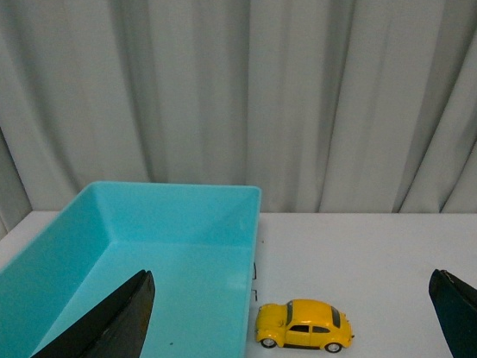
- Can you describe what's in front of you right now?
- I see a pale tabletop with a large, open teal bin on the left and a small yellow toy car to the right of it. A grey curtain hangs behind the table, and dark gripper fingers show at the lower edges of my view.
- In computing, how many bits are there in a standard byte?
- Eight bits.
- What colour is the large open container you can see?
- The large open container is teal.
- How should the jaws travel relative to themselves to get to the toy at x=304, y=324?
- right 0.043m, down 0.223m and forward 0.169m
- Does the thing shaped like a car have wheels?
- Yes, it does.
